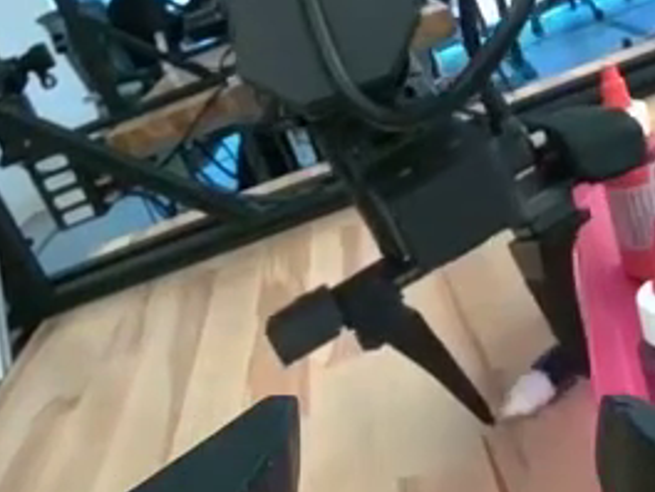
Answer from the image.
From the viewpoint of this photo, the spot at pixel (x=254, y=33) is 28 cm away.
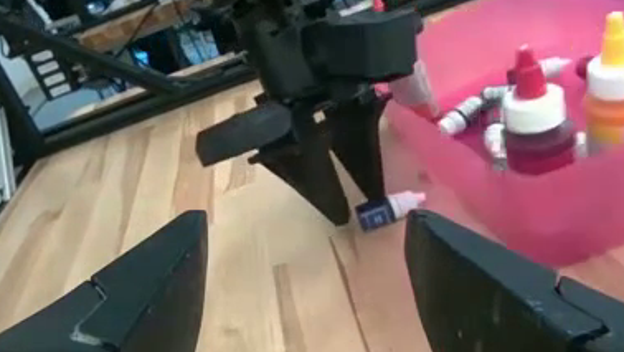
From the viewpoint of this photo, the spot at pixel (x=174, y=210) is 49 cm away.
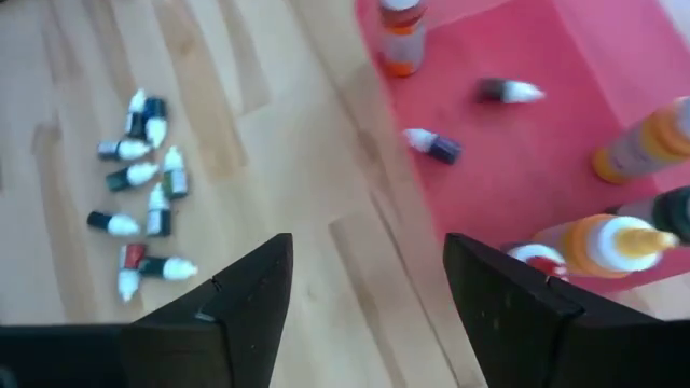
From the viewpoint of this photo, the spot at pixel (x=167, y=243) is 32 cm away.
